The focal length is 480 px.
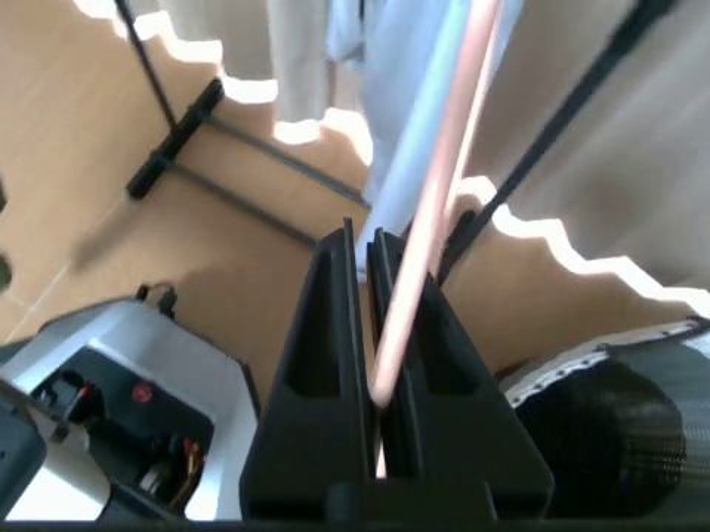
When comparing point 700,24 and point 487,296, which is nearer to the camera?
point 700,24

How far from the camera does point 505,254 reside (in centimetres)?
114.5

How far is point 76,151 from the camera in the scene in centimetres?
116.1

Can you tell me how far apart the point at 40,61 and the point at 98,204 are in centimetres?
47.1

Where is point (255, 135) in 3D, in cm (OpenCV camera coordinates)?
(-25.3, -33.1, 119.8)

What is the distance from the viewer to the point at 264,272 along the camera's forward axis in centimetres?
111.4

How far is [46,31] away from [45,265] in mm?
681

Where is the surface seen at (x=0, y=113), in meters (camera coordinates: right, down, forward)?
(-0.915, -0.396, 1.175)

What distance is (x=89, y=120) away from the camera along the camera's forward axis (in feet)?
3.910

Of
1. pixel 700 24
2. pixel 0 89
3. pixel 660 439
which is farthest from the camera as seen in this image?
pixel 0 89

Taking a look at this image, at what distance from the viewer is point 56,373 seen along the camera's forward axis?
0.764 metres

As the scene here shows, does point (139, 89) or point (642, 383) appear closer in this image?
point (642, 383)

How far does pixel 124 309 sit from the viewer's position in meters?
0.841

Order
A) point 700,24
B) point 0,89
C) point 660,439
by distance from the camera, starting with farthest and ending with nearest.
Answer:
point 0,89, point 660,439, point 700,24

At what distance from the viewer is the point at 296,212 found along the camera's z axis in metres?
1.159

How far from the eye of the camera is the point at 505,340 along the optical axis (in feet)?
3.609

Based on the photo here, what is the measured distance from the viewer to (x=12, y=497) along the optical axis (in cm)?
29.3

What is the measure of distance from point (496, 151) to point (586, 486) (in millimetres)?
671

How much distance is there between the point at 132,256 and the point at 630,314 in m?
1.163

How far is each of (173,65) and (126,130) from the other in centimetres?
21.4

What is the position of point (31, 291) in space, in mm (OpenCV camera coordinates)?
(-735, 59, 1042)

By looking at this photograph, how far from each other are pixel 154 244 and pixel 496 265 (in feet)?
2.639

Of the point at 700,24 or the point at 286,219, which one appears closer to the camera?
the point at 700,24
